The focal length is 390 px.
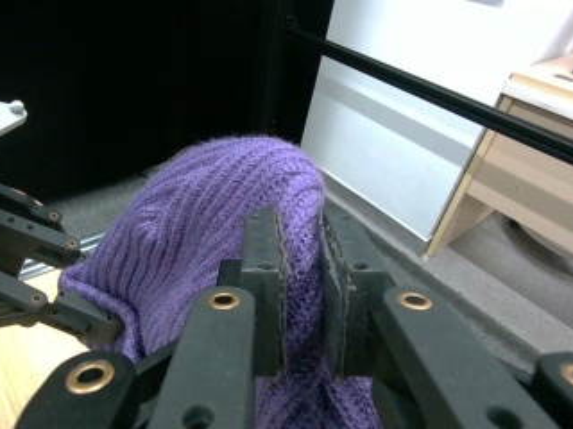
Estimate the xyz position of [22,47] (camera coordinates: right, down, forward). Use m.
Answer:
(-0.748, -0.475, 1.049)

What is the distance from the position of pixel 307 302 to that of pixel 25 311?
165 mm

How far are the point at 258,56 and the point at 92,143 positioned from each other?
0.686 m

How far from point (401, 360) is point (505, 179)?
4.526 ft

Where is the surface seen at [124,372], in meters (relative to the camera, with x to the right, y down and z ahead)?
(-0.024, 0.023, 0.055)

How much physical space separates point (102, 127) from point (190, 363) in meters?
1.516

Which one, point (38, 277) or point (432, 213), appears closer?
point (38, 277)

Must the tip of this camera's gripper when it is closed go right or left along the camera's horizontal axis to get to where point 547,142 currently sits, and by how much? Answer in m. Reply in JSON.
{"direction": "right", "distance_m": 0.553}

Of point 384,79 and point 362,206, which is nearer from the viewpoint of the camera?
point 384,79

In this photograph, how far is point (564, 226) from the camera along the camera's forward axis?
118.2cm

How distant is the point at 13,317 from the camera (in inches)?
7.16

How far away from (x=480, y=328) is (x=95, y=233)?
1.376m

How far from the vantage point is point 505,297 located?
1.440 m

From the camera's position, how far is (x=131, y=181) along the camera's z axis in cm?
167.6

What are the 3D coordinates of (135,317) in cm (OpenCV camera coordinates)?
(-7.5, 5.1, 18.8)

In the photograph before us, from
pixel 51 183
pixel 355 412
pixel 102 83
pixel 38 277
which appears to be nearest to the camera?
pixel 355 412

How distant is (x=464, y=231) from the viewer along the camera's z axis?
169.0 cm

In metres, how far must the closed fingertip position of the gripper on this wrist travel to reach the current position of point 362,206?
1.622

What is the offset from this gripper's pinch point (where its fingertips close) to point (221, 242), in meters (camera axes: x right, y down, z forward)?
(-0.025, 0.001, 0.019)

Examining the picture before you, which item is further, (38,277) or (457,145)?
(457,145)

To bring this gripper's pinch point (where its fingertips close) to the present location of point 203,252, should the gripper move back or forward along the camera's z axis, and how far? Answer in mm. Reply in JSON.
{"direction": "forward", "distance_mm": 27}

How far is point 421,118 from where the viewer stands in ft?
4.494

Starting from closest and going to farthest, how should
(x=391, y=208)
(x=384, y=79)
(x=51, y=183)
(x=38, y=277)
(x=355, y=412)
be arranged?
1. (x=355, y=412)
2. (x=38, y=277)
3. (x=384, y=79)
4. (x=51, y=183)
5. (x=391, y=208)

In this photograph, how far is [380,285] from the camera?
0.079 metres

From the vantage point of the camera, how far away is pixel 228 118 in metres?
1.734

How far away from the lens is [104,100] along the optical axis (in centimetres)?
131.8

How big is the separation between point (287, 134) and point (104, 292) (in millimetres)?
1483
